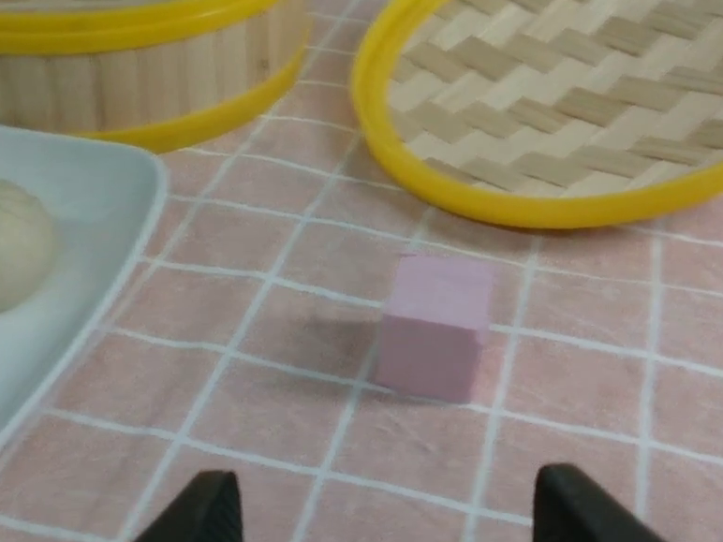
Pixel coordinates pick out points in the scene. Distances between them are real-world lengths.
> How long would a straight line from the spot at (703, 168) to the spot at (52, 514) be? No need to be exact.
approx. 27 centimeters
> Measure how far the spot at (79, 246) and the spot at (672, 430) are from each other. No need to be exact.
approx. 23 centimeters
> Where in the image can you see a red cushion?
This image doesn't seem to have a red cushion in it.
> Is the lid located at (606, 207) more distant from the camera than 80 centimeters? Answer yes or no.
no
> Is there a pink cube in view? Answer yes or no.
yes
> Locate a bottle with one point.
I can't spot any bottle.
